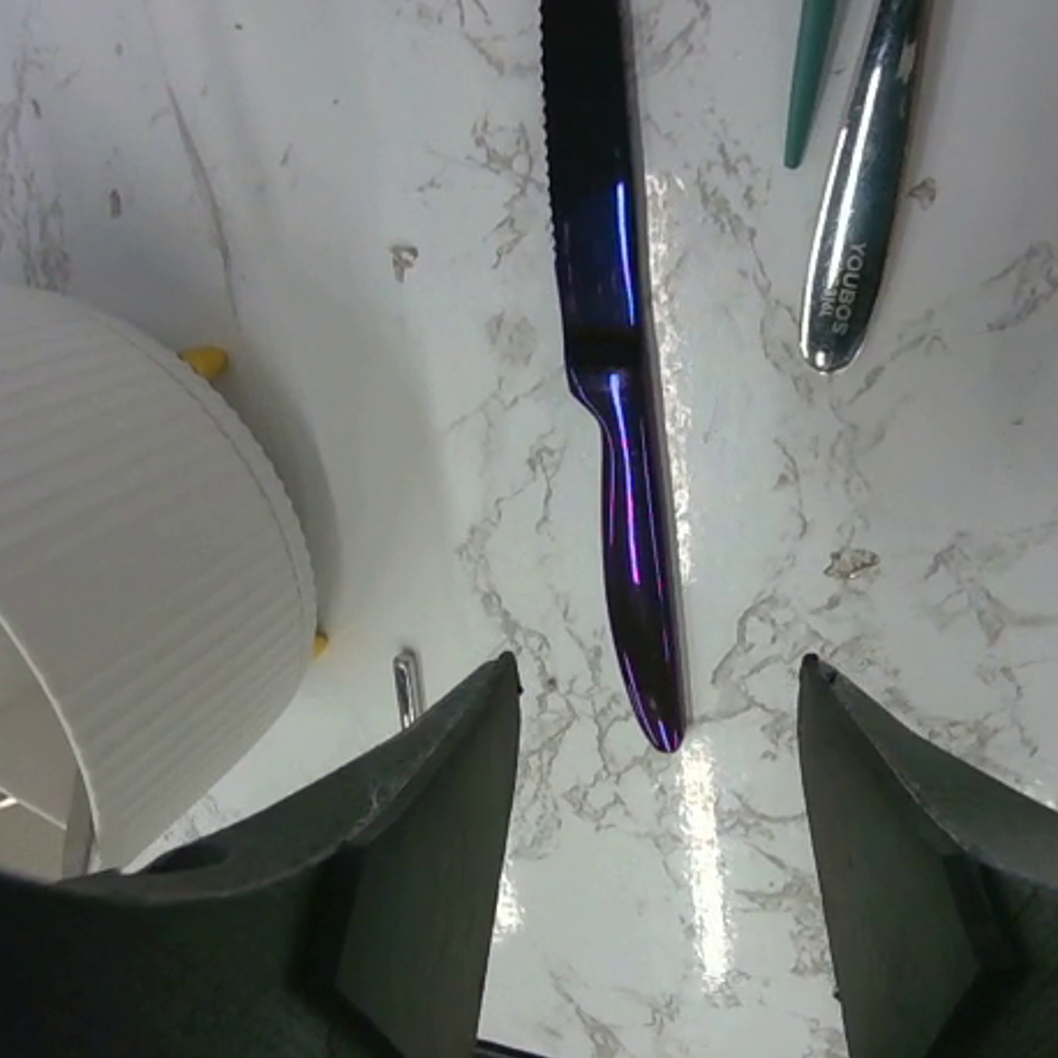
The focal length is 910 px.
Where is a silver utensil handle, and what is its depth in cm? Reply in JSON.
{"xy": [853, 229], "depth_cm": 17.6}
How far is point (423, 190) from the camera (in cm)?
20.3
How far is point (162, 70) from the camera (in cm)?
21.0
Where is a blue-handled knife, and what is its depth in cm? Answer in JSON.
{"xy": [587, 105], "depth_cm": 18.1}
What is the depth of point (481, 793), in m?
0.117
